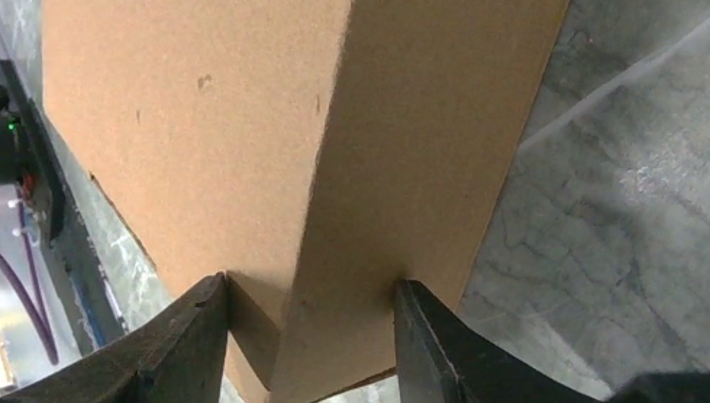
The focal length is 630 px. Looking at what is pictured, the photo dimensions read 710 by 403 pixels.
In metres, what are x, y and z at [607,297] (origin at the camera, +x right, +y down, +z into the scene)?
(0.055, 0.021, 0.138)

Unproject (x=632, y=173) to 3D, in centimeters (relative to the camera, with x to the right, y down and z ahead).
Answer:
(5.7, -0.6, 13.0)

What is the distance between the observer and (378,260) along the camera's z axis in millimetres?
137

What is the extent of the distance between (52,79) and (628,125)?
0.209m

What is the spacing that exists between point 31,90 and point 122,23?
0.442 m

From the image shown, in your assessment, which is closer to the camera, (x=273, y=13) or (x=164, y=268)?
(x=273, y=13)

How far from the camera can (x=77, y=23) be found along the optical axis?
8.21 inches

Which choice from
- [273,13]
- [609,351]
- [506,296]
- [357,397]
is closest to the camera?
[273,13]

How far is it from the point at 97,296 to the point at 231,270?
366 mm

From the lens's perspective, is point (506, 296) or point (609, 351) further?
point (506, 296)

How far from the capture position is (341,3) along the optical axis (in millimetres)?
102

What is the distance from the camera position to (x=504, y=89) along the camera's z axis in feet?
0.447

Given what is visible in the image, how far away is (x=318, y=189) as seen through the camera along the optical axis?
0.116 metres

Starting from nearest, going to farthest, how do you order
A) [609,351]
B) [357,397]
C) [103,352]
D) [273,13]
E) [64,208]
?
1. [103,352]
2. [273,13]
3. [609,351]
4. [357,397]
5. [64,208]

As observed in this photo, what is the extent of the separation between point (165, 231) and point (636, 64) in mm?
122

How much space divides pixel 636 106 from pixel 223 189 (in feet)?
0.291

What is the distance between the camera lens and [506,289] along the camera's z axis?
0.160m

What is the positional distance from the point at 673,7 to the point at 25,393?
12.6 centimetres

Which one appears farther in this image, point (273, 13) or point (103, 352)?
point (273, 13)

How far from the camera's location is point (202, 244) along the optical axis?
0.507ft

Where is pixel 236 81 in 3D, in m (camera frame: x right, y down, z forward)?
(-0.025, -0.025, 0.131)

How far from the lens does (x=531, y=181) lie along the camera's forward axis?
15.0cm

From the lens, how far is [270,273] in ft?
0.429
